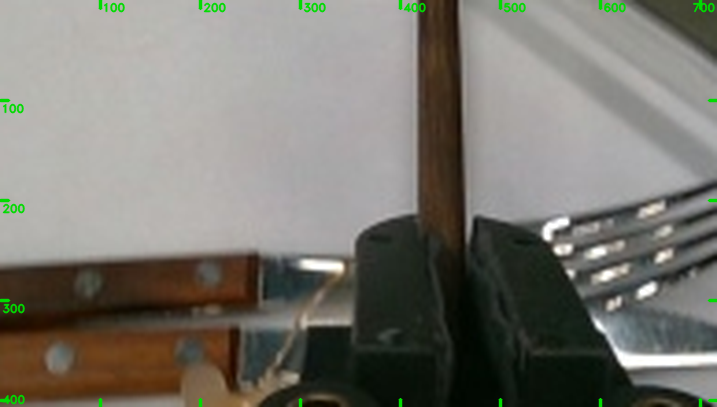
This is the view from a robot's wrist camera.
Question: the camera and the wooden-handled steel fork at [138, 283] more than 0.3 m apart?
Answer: no

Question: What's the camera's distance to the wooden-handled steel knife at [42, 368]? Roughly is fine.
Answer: 0.16 m

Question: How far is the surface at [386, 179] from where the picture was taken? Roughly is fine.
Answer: 0.19 m

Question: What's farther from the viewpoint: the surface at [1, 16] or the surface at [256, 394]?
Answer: the surface at [1, 16]

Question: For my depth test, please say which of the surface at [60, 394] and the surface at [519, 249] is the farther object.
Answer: the surface at [60, 394]

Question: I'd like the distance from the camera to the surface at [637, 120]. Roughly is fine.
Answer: 0.20 m

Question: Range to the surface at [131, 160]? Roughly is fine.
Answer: 0.20 m

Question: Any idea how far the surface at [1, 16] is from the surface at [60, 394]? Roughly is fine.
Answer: 0.12 m

